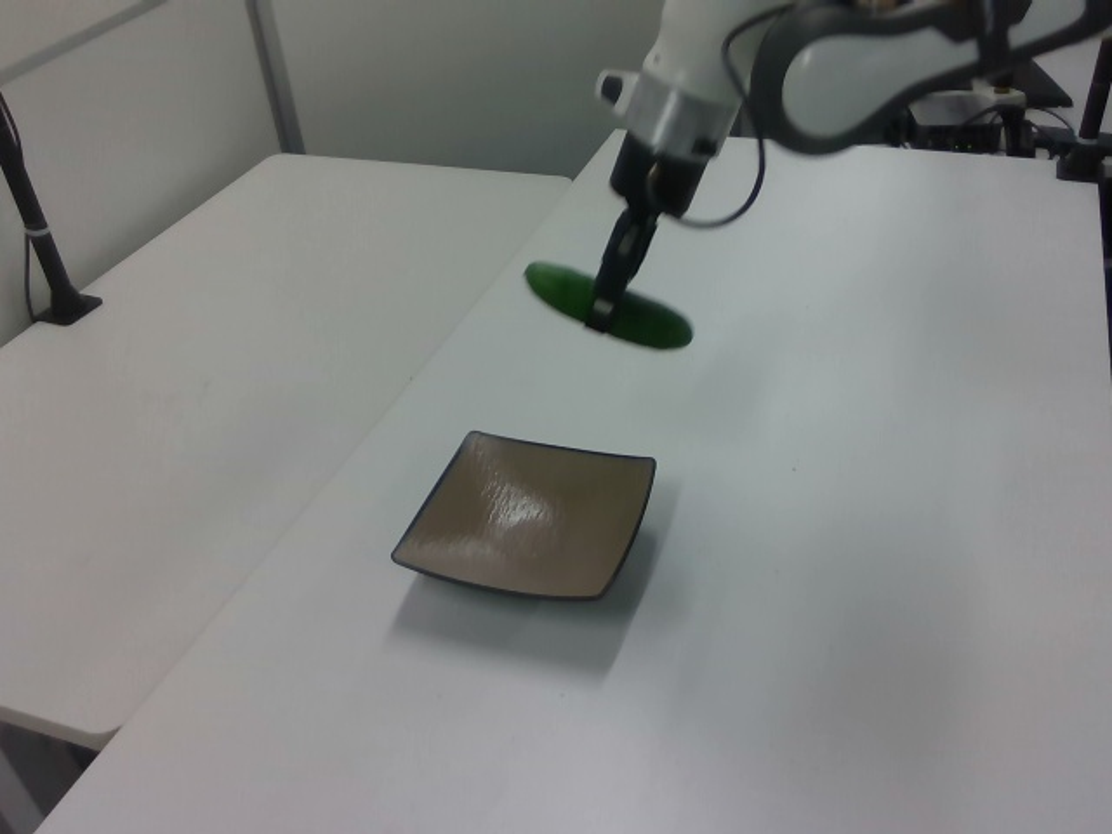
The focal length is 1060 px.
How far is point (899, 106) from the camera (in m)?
0.761
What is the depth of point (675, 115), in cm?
85.5
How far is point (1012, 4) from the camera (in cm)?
72.3
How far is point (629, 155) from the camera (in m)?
0.896
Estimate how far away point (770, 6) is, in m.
0.819
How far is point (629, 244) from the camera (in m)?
0.899
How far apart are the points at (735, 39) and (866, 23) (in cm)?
11.5
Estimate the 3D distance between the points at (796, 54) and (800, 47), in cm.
0.5
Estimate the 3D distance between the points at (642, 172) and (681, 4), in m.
0.136
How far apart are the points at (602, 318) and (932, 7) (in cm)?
37.3
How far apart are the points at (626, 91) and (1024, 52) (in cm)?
31.0
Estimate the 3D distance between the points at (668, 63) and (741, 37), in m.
0.060
